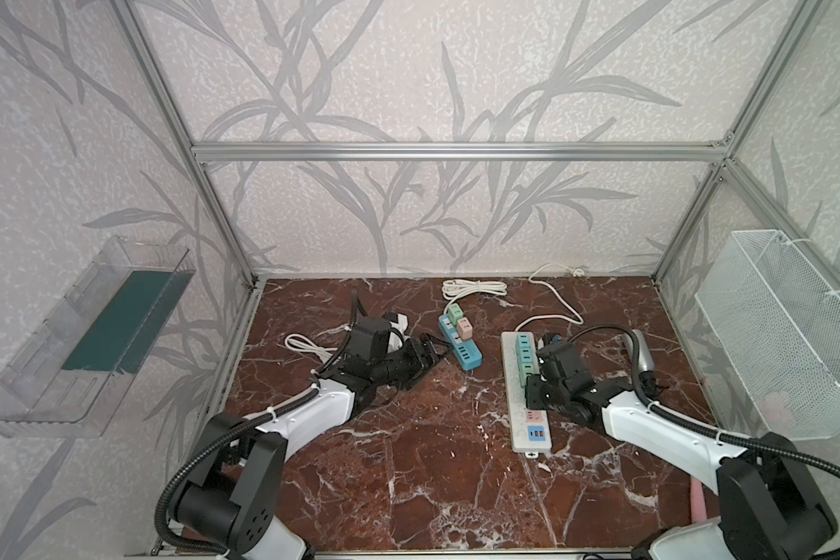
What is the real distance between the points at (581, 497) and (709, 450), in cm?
42.9
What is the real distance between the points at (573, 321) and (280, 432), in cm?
81.5
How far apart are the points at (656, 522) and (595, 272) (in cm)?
70.3
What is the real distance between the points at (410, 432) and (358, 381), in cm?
31.2
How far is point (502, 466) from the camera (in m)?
0.899
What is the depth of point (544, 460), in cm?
90.8
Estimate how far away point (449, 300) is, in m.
1.183
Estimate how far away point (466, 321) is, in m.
1.048
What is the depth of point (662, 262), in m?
1.242
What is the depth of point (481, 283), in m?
1.207
